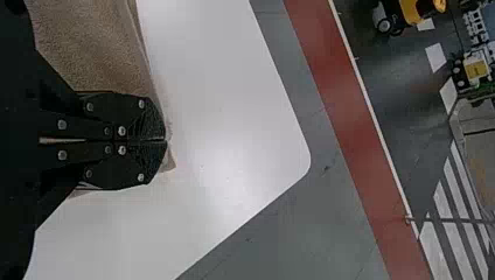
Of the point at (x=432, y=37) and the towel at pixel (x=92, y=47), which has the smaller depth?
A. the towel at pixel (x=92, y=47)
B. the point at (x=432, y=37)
A

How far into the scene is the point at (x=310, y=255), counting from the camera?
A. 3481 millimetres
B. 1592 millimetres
B

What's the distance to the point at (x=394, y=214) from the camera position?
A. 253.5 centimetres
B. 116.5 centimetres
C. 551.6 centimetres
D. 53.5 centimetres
A

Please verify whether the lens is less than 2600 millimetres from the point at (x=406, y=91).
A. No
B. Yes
A

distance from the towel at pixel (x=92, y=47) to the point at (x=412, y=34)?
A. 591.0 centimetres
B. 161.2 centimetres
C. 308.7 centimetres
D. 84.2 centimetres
A

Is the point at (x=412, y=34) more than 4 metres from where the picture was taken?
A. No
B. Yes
B

